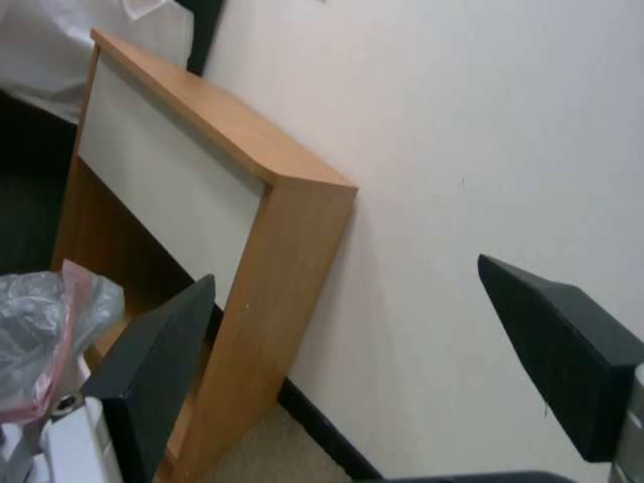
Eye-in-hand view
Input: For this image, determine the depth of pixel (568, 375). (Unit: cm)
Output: Around 8 centimeters.
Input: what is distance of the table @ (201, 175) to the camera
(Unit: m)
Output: The table @ (201, 175) sits about 0.45 meters away.
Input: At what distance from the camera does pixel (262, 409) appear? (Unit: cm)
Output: Depth: 73 centimeters.
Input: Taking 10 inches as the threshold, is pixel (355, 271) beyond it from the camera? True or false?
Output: True.
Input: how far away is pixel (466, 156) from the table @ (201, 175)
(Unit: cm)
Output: Around 47 centimeters.
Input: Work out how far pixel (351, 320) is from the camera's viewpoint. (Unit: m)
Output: It's about 0.72 meters away.
